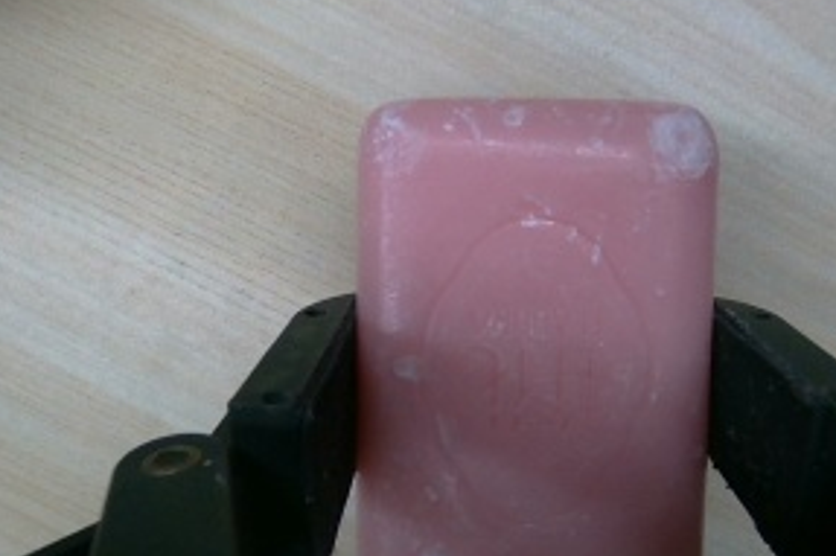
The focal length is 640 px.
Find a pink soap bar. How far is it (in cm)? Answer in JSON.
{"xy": [537, 202], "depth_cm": 8.3}
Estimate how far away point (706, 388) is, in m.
0.088
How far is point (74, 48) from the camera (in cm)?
13.6
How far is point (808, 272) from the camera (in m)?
0.129
